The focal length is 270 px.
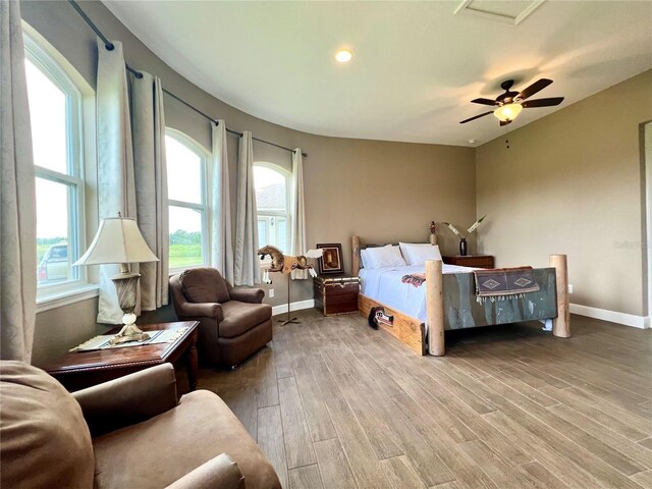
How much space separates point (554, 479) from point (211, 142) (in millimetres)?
4016

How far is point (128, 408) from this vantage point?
1112 millimetres

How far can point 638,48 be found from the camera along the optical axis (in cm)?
274

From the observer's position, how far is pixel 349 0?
208 centimetres

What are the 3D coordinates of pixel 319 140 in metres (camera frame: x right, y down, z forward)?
(-0.12, -1.82, 4.77)

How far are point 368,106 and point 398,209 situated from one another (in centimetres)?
207

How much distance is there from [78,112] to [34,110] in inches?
13.2

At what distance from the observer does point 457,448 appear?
59.8 inches

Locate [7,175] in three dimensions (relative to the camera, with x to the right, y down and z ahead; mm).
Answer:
(-1389, -300, 1194)

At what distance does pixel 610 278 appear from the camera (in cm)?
359

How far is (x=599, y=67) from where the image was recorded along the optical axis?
3049 millimetres

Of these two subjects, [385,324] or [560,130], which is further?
[560,130]

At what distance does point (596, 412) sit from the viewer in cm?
178

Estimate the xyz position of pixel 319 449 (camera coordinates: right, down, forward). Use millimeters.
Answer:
(-37, 1156, 1541)

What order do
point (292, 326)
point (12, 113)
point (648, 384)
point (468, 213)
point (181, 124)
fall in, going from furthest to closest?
1. point (468, 213)
2. point (292, 326)
3. point (181, 124)
4. point (648, 384)
5. point (12, 113)

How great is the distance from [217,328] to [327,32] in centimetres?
278

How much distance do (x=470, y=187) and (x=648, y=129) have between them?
2578mm

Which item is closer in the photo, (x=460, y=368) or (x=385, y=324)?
(x=460, y=368)

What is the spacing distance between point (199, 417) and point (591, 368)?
3078mm

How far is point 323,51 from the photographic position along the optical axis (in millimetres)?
2648

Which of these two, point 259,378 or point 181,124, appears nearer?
point 259,378

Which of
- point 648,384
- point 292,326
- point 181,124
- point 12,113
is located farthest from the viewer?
point 292,326

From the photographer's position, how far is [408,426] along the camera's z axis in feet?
5.61
